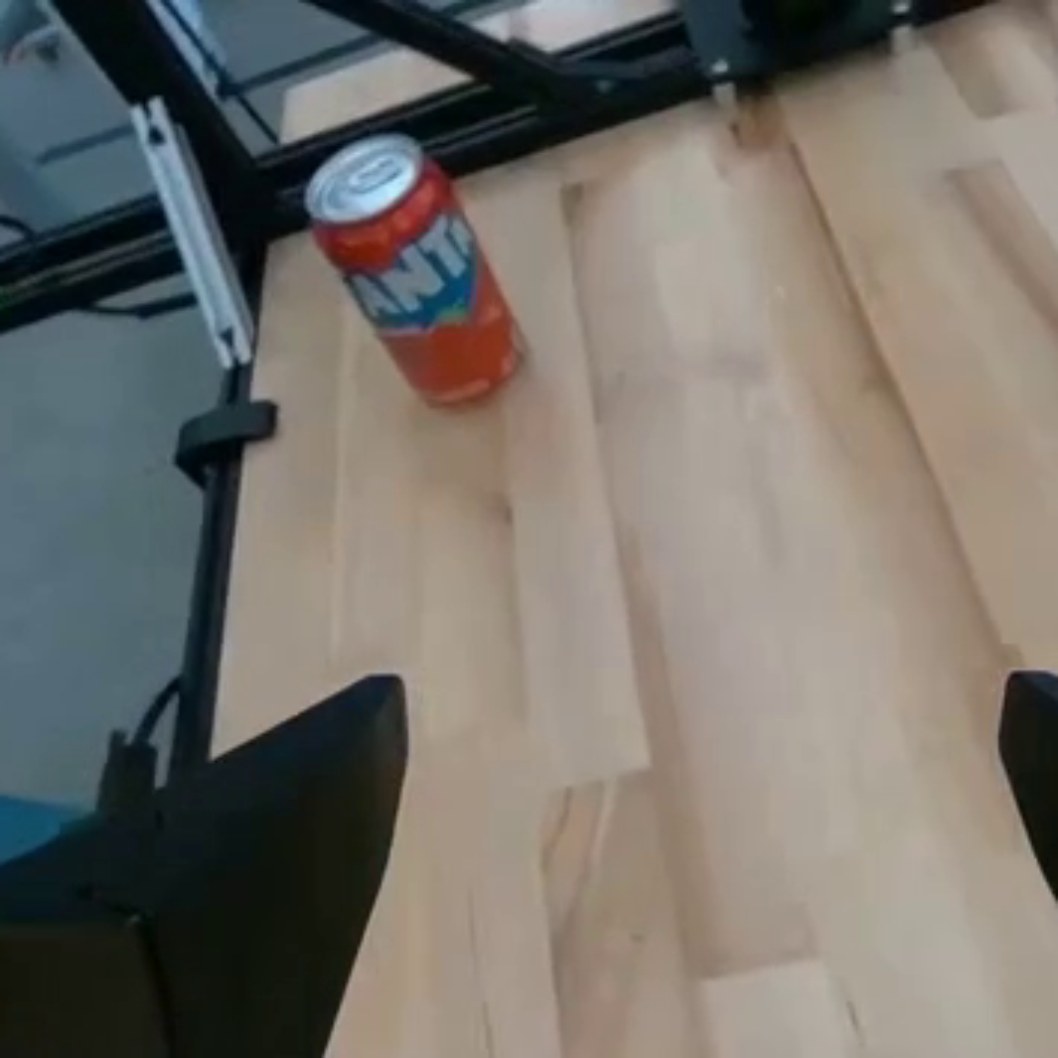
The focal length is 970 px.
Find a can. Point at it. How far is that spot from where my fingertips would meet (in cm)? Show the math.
Where the fingertips would meet: pixel (721, 706), depth ≈ 10.9 cm
Can: pixel (397, 239), depth ≈ 41.2 cm
Forward = object depth − fingertip depth = 41.2 − 10.9 = 30.3 cm
Right of the fingertips ≈ -10.9 cm
Down from the fingertips ≈ -14.8 cm
Total distance = √(forward² + right² + down²) = √(30.3² + (-10.9)² + (-14.8)²) = 35.4 cm
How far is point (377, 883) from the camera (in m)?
0.097
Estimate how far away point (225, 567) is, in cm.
48.7
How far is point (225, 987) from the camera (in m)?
0.068
